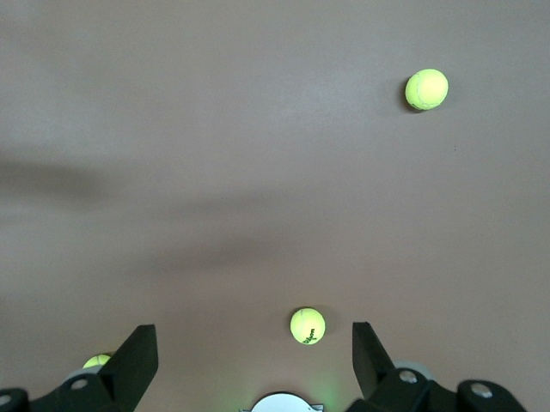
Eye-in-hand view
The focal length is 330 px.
Query: Estimate how far from the lens pixel [252, 75] is.
Result: It's 23.3 inches away.
Query: Which object, pixel [447, 25] or pixel [300, 362], has more distance to the camera?
Result: pixel [300, 362]
Query: Between pixel [300, 362] and pixel [496, 210], how far is it?
Result: Estimated: 19.8 inches.
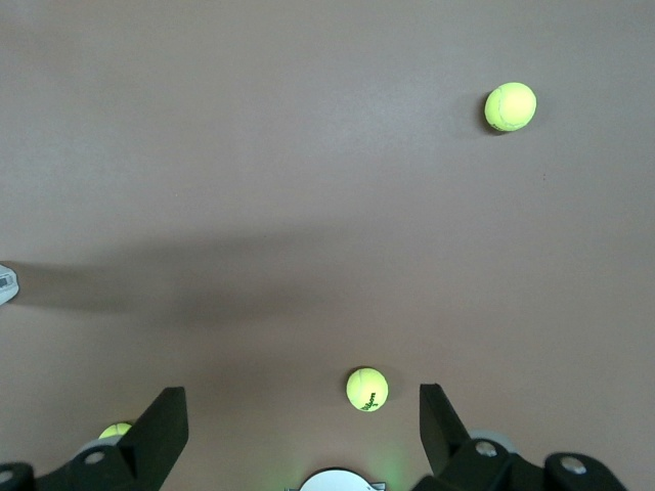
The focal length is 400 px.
Query: Estimate how far from the lens pixel [137, 161] is.
Result: It's 24.3 inches away.
Query: Between pixel [137, 161] and pixel [442, 161], how far is it?
Result: Estimated: 18.7 inches.
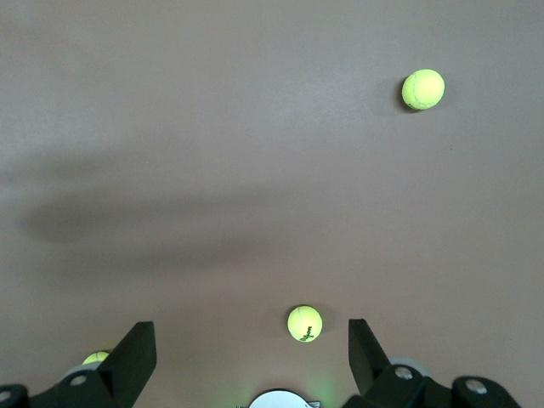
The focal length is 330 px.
Query: Estimate how far from the lens pixel [206, 111] is.
Result: It's 23.9 inches away.
Query: Between pixel [483, 201] and pixel [241, 190], how far is it?
Result: Estimated: 18.4 inches.
